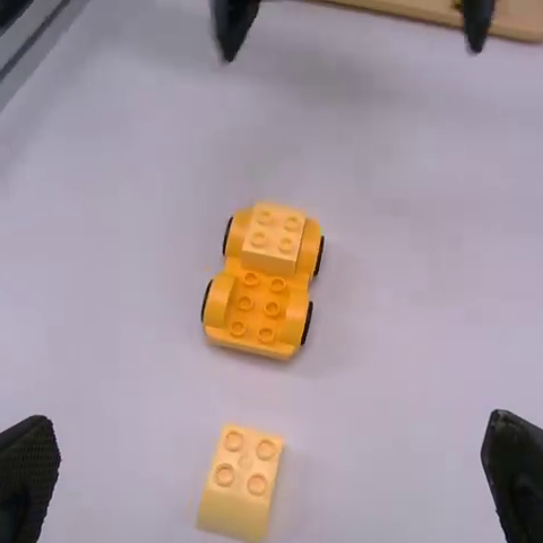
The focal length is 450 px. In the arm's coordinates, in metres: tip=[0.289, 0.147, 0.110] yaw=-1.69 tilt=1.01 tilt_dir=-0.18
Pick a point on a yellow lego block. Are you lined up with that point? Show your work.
Yellow lego block: at (235, 502)
Spot straight below the gripper: (246, 498)
Gap right in the picture ≈ -0.005 m
Gap up in the picture ≈ -0.002 m
Picture right, in the arm's axes = (cos(yaw), sin(yaw)) = (cos(-1.69), sin(-1.69)) = (-0.119, -0.993)
Picture up, in the arm's axes = (-sin(yaw), cos(yaw)) = (0.993, -0.119)
Move = gap right · picture right + gap up · picture up = -0.005 · (-0.119, -0.993) + (-0.002) · (0.993, -0.119) = (-0.001, 0.005) m
Target = tip + move = (0.289, 0.147) + (-0.001, 0.005) = (0.288, 0.152) m
Distance to move = √((-0.001)² + 0.005²) = 0.005 m
Lined up (within 0.02 m)? 0.005 < 0.02, so yes
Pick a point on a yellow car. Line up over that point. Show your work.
Yellow car: at (256, 306)
Spot straight below the gripper: (246, 498)
Gap right in the picture ≈ 0.004 m
Gap up in the picture ≈ 0.099 m
Picture right, in the arm's axes = (cos(yaw), sin(yaw)) = (cos(-1.69), sin(-1.69)) = (-0.119, -0.993)
Picture up, in the arm's axes = (-sin(yaw), cos(yaw)) = (0.993, -0.119)
Move = gap right · picture right + gap up · picture up = 0.004 · (-0.119, -0.993) + 0.099 · (0.993, -0.119) = (0.098, -0.016) m
Target = tip + move = (0.289, 0.147) + (0.098, -0.016) = (0.387, 0.131) m
Distance to move = √(0.098² + (-0.016)²) = 0.099 m
Lined up to begin with (within 0.02 m)? 0.099 ≥ 0.02, so no
